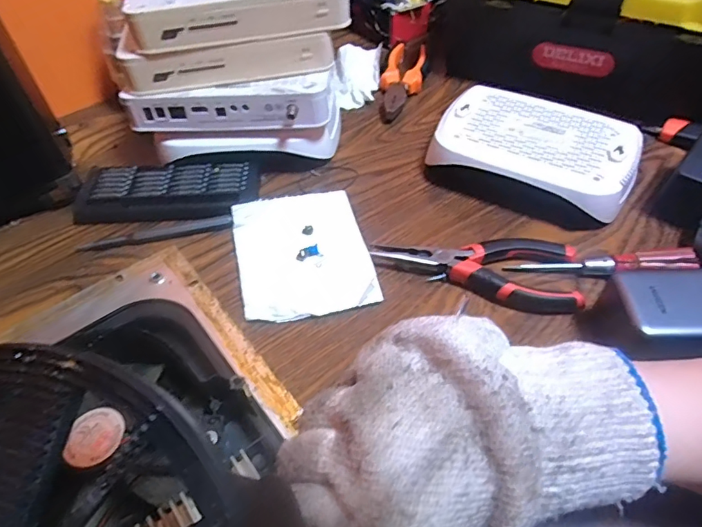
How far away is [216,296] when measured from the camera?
0.373 m

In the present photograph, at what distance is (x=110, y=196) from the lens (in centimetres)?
42.5

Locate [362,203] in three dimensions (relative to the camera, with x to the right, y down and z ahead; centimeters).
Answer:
(1.0, -5.3, 43.5)

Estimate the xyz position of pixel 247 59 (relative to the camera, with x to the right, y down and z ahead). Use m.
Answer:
(-0.087, -0.171, 0.411)

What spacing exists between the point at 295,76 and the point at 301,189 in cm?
9.7

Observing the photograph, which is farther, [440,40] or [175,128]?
[440,40]

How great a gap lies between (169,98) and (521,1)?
1.128 feet

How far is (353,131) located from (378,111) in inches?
1.63

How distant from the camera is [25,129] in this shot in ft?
1.239

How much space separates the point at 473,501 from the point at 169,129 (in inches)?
15.22

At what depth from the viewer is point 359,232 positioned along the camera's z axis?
410mm

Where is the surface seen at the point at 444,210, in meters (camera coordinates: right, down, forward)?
(0.083, -0.047, 0.434)

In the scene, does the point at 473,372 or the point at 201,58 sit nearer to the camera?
the point at 473,372

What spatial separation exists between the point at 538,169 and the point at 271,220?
0.225 metres

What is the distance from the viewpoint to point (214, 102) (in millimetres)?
413

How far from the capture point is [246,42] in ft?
1.317

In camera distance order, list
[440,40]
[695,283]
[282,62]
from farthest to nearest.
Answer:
[440,40] → [282,62] → [695,283]

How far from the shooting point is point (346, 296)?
0.367m

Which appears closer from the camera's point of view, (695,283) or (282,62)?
(695,283)

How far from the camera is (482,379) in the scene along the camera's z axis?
0.171 m

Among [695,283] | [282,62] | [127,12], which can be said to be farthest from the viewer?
[282,62]

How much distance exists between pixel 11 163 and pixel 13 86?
6.1 cm

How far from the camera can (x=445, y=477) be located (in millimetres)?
159
